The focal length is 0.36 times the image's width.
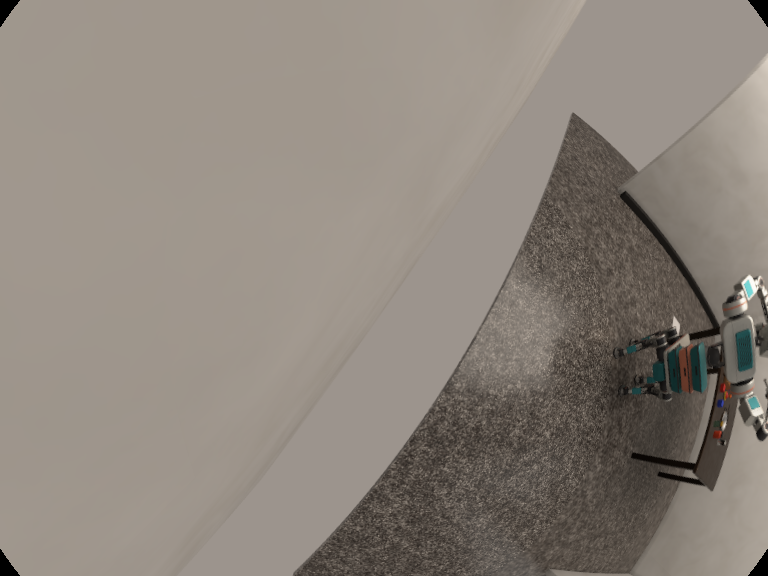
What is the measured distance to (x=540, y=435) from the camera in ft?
4.783

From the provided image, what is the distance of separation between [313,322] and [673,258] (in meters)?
3.906

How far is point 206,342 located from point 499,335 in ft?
5.685

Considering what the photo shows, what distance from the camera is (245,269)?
0.258 ft

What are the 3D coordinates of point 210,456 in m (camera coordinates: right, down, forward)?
(-0.123, 0.120, 0.147)

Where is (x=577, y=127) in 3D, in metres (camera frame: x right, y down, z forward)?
(2.249, -1.865, 2.326)

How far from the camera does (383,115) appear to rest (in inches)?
3.61

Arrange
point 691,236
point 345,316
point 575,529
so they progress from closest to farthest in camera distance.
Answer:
point 345,316 < point 575,529 < point 691,236

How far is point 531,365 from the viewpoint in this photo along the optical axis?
157.5 cm

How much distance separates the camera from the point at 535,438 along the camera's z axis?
1.451m

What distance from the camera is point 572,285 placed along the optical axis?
175.5cm

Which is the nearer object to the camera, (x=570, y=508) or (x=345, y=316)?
(x=345, y=316)

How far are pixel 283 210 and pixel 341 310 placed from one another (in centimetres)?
21.5

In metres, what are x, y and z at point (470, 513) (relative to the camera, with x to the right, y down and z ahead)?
(0.542, 1.412, 1.294)

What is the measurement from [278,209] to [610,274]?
2.628m

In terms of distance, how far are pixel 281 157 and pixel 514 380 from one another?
1804 millimetres

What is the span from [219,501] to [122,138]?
0.511m

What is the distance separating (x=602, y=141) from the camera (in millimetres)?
2346

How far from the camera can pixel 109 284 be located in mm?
33

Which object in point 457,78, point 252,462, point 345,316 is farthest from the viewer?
point 252,462

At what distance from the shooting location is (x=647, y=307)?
1805mm

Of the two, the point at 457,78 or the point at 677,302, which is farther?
the point at 677,302
